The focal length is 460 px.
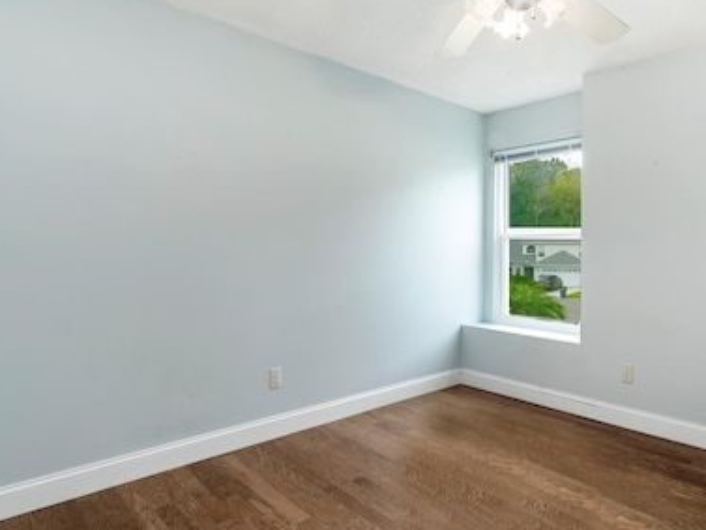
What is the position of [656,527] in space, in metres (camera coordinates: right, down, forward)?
(1.27, 1.10, 1.75)

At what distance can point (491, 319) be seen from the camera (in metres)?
4.06

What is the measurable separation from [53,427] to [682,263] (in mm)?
3397

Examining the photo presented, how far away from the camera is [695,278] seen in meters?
2.44

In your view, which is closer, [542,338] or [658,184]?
[658,184]

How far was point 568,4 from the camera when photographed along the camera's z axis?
1.47 metres

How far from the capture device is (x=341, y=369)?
10.6 ft

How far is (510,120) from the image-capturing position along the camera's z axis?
3797 mm

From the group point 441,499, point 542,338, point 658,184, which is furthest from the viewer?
point 542,338

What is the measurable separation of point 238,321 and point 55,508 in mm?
1108

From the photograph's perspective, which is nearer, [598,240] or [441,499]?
[441,499]

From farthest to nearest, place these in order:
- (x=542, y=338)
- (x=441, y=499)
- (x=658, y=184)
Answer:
(x=542, y=338), (x=658, y=184), (x=441, y=499)

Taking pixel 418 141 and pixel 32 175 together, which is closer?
pixel 32 175

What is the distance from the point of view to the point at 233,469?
2.61 metres

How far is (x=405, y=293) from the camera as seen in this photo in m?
3.54

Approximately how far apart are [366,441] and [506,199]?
2396 mm

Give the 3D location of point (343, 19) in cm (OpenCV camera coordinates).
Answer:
(-2, -133, 251)

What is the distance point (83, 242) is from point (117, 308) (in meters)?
0.34

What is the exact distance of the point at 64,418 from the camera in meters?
2.39

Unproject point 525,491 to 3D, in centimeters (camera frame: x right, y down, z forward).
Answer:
(84, 109, 213)

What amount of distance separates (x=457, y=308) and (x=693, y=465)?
2038 millimetres

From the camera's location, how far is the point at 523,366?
11.2ft

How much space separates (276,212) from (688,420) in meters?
2.80
